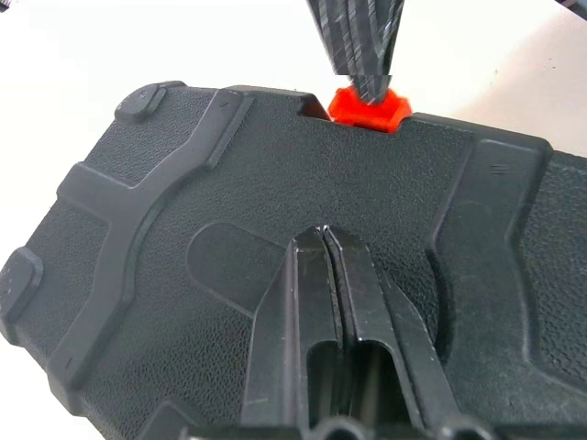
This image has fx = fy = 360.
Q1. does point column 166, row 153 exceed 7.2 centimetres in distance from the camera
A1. Yes

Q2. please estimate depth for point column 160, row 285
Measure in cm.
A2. 12.5

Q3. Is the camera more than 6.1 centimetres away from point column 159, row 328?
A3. Yes

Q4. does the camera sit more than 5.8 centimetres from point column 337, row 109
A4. Yes

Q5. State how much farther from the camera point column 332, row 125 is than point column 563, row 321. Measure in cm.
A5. 3.5

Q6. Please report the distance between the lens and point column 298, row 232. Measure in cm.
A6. 11.2

